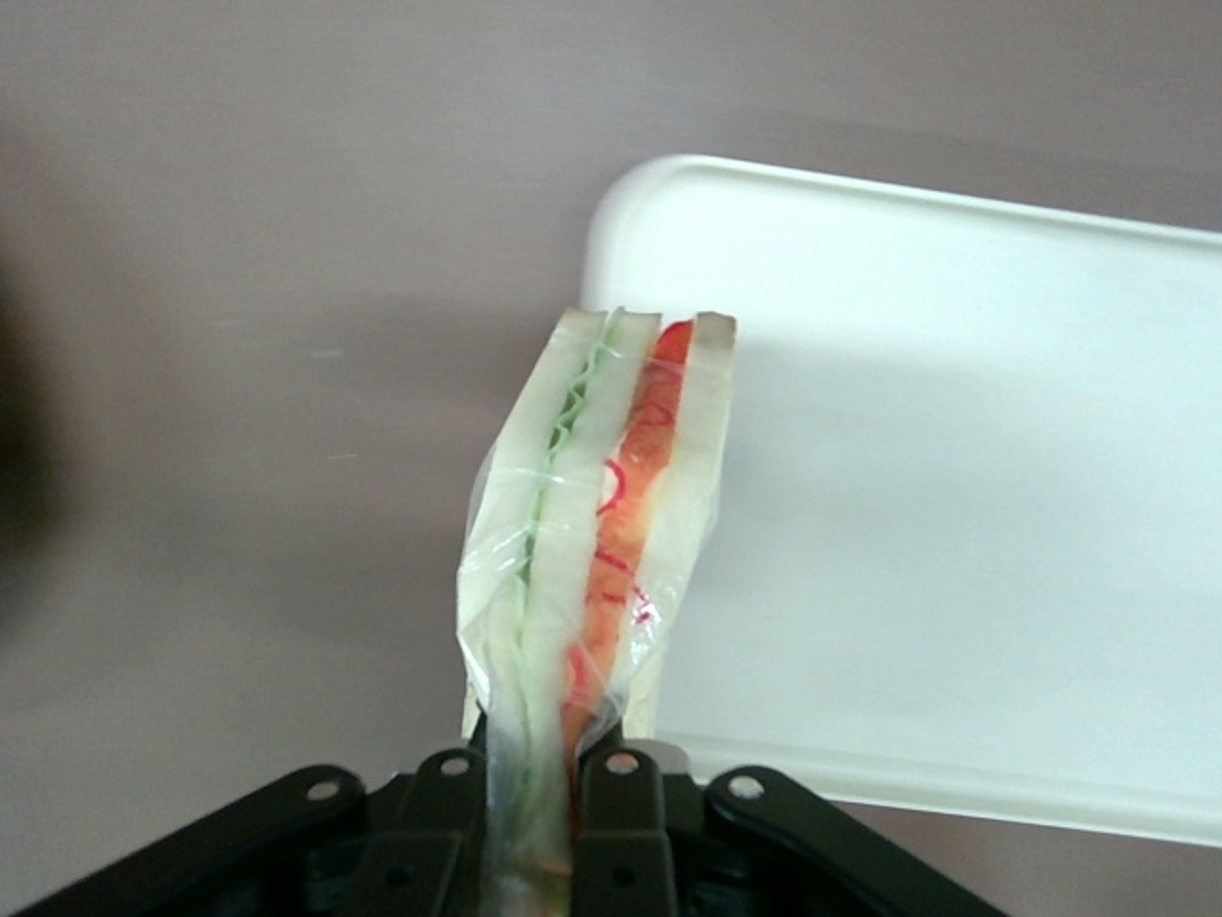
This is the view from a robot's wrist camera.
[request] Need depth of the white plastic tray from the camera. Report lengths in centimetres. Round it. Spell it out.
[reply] Thirty-two centimetres
